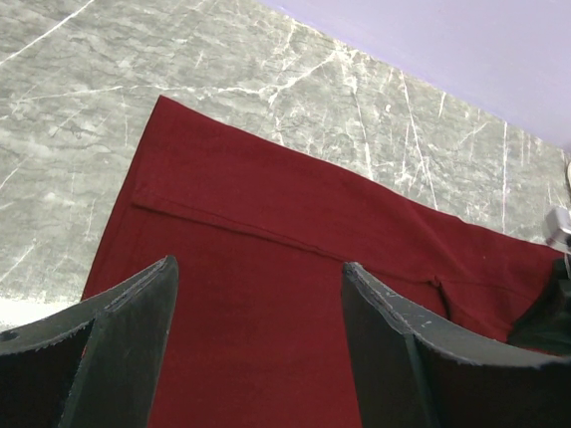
Relative to the camera, the spot at (x=151, y=123) sits at a depth of 38.5 centimetres.
Looking through the camera, the spot at (x=140, y=29) is about 42.5 centimetres away.
Depth-wise, the spot at (x=310, y=235) exceeds the spot at (x=119, y=424) by 32.8 centimetres.
Measured in 3D, the distance from the spot at (x=119, y=424) to the spot at (x=140, y=29) is 43.5 centimetres.
The estimated depth of the spot at (x=25, y=35) from the camera is 36.2 centimetres.
